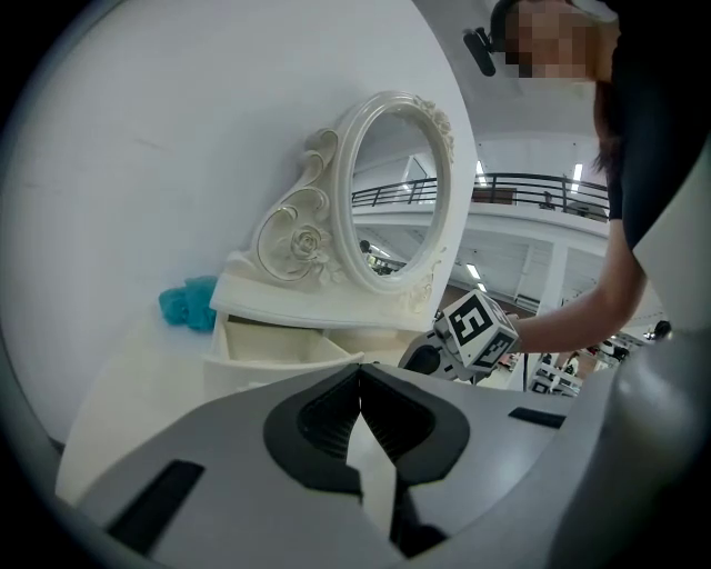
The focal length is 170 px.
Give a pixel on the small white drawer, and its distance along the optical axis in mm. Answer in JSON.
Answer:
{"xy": [282, 343], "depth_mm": 226}

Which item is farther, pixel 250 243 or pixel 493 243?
pixel 493 243

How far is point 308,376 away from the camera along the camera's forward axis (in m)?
0.09

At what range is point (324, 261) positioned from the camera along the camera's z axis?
1.151 feet

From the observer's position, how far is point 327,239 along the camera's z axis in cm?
34.0

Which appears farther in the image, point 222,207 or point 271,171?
point 271,171

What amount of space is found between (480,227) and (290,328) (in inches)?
122.60

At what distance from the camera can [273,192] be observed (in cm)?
28.2

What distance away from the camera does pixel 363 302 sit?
17.97 inches

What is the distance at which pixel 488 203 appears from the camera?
2.17m

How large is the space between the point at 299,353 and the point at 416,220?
361.7cm

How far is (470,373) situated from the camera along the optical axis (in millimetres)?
181

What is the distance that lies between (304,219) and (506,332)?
1.170 feet

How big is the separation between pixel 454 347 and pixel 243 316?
0.27m

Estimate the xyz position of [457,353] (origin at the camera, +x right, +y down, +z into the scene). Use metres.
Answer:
(0.139, 0.097, 0.201)

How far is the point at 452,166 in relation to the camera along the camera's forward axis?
1.775 ft

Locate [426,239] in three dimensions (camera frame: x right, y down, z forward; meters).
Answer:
(0.281, -0.178, 0.637)

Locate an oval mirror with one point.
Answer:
(394, 190)

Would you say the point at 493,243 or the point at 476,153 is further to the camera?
the point at 493,243
